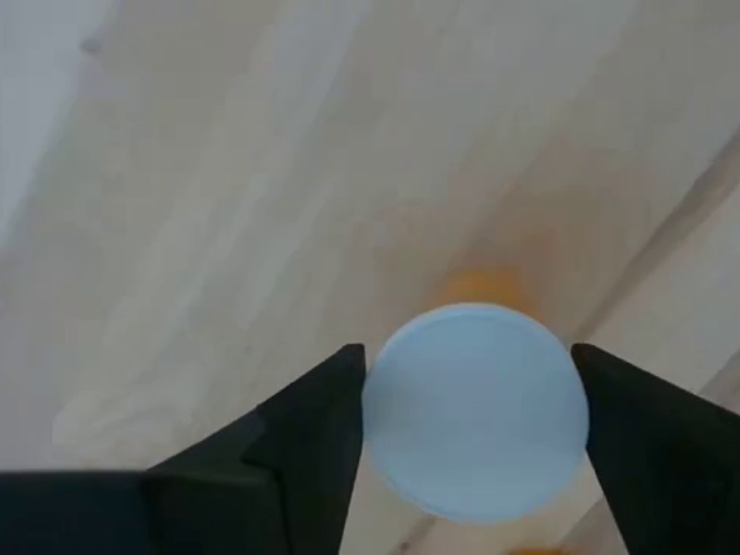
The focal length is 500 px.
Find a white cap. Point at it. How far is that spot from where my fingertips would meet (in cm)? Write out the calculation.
Where the fingertips would meet: pixel (473, 369), depth ~ 11.0 cm
White cap: pixel (475, 400), depth ~ 9.9 cm
Forward = object depth - fingertip depth = 9.9 - 11.0 = -1.1 cm
Right of the fingertips ~ 0.0 cm
Down from the fingertips ~ 0.4 cm
Straight-line distance = sqrt(forward**2 + right**2 + down**2) = sqrt((-1.1)**2 + 0.0**2 + 0.4**2) = 1.2 cm
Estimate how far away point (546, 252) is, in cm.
16.5
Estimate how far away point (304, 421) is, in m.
0.07
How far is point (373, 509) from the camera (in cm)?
19.0
